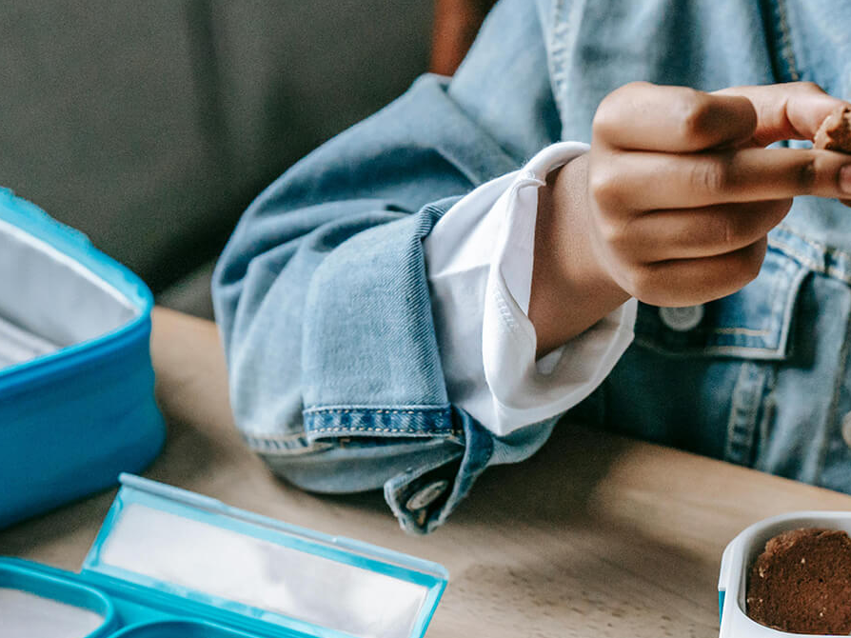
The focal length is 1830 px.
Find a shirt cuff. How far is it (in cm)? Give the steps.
Pixel: (502, 301)
Edges: (487, 184), (527, 425)
Size in the image = √((527 - 487)² + (425 - 184)²) = 244 px
True size ≈ 10.8 cm
Distance from the camera = focal length · true size / size in the image = 1830 · 10.8 / 244 = 81.0 cm
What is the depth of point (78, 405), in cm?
85.1
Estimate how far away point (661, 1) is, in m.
0.905
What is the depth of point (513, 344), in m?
0.790
